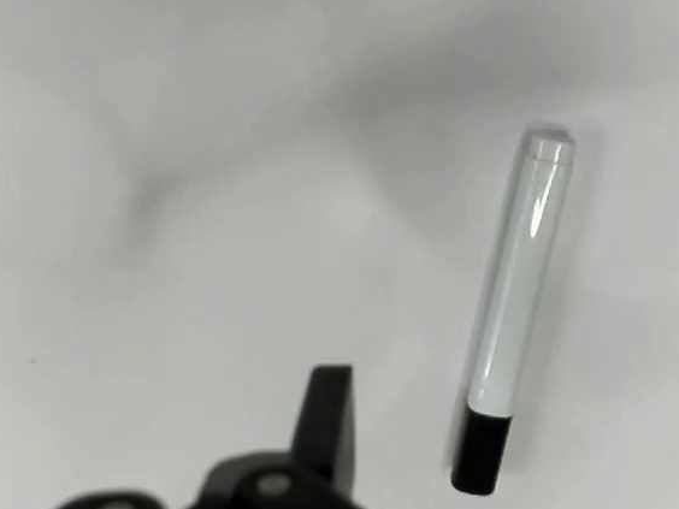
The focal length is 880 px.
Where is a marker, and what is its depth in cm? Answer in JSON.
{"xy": [542, 167], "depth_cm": 31.8}
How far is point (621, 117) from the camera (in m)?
0.322
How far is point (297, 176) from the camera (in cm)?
32.4
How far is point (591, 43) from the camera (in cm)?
31.2
